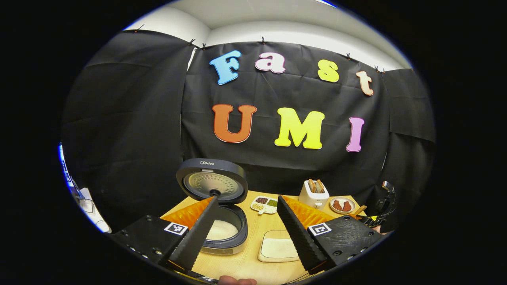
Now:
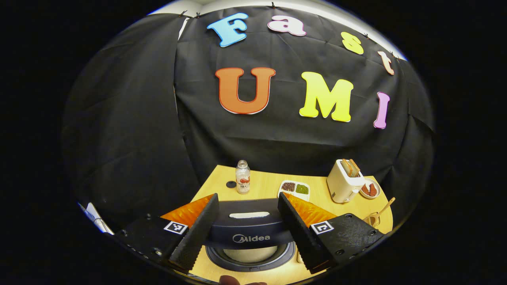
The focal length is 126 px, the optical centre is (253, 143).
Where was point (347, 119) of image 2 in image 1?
[319, 147]
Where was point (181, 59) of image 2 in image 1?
[188, 91]
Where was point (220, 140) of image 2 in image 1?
hidden
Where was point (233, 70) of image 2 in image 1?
[226, 106]
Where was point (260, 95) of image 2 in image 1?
[244, 128]
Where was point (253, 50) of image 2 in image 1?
[241, 89]
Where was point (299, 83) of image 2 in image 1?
[275, 118]
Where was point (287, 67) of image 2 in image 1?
[266, 104]
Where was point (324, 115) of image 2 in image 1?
[296, 144]
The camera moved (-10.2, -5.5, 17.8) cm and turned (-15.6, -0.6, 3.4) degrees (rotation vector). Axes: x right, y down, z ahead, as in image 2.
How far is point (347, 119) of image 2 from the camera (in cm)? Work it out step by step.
In image 1: (319, 147)
Lens distortion: too large to triangulate
Estimated depth ≈ 60.6 cm
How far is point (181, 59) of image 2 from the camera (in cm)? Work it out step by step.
In image 1: (188, 91)
Lens distortion: too large to triangulate
Estimated depth ≈ 49.1 cm
